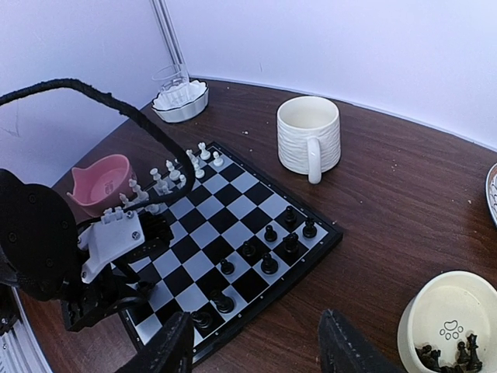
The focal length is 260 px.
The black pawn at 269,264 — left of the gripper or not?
Nope
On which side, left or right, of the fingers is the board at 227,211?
Left
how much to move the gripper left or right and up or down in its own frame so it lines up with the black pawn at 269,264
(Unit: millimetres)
17 mm right, 103 mm down
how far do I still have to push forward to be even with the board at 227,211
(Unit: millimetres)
250 mm
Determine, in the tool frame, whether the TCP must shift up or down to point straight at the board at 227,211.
Down
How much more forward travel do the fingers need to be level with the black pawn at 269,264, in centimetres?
15.6 cm
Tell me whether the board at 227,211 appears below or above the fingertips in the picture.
Above
